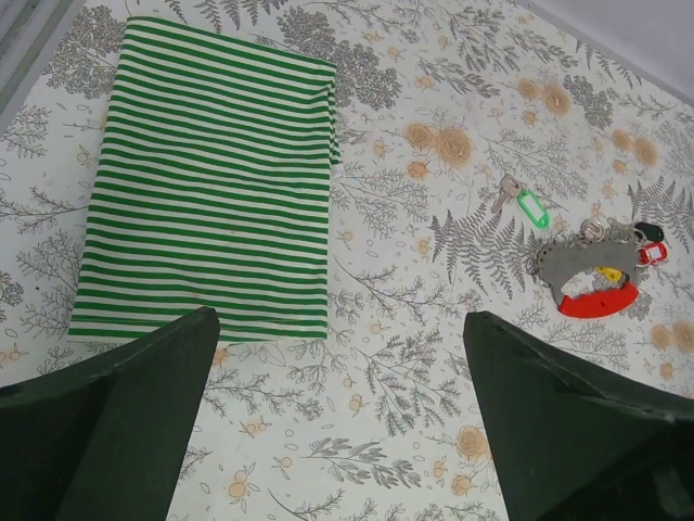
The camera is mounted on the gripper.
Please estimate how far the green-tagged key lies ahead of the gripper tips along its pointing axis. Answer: 27.3 cm
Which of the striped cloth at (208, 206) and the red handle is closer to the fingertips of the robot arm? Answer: The striped cloth
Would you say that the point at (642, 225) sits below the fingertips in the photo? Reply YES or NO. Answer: NO
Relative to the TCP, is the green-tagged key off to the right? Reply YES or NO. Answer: YES
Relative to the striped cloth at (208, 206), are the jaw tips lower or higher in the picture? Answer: Lower
